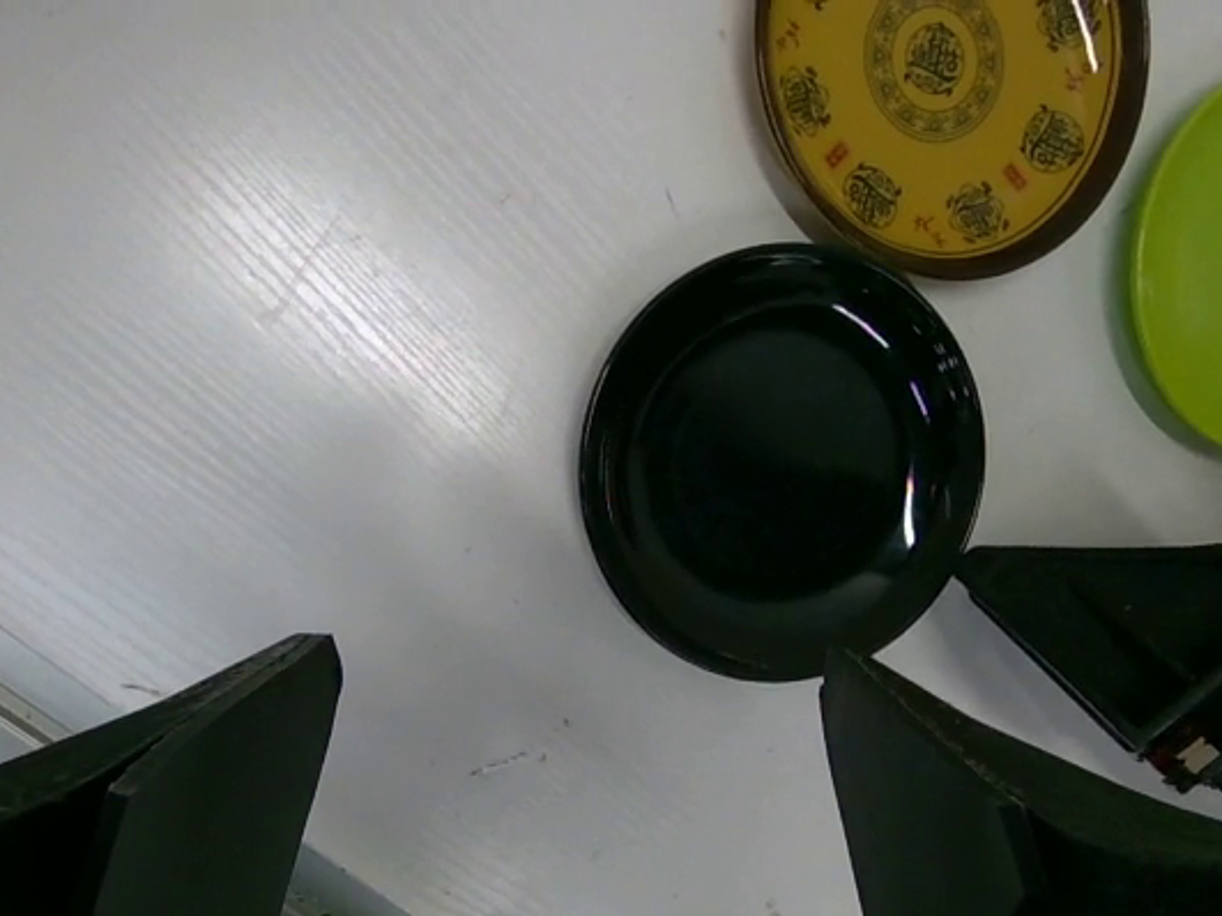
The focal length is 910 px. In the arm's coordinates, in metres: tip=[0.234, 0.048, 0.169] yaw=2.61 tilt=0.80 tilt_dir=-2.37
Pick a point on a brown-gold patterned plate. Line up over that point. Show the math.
Brown-gold patterned plate: pixel (956, 132)
Going straight down, the gripper lands at: (467, 552)
Gap right in the picture ≈ 0.172 m
Gap up in the picture ≈ 0.149 m
Picture right, in the arm's axes = (cos(yaw), sin(yaw)) = (cos(2.61), sin(2.61)) = (-0.862, 0.507)
Picture up, in the arm's axes = (-sin(yaw), cos(yaw)) = (-0.507, -0.862)
Move = gap right × picture right + gap up × picture up = 0.172 × (-0.862, 0.507) + 0.149 × (-0.507, -0.862) = (-0.224, -0.041) m
Target = tip + move = (0.234, 0.048) + (-0.224, -0.041) = (0.010, 0.007) m
Length of the move = √((-0.224)² + (-0.041)²) = 0.228 m
Lined up before the move (within 0.02 m)? 0.228 ≥ 0.02, so no
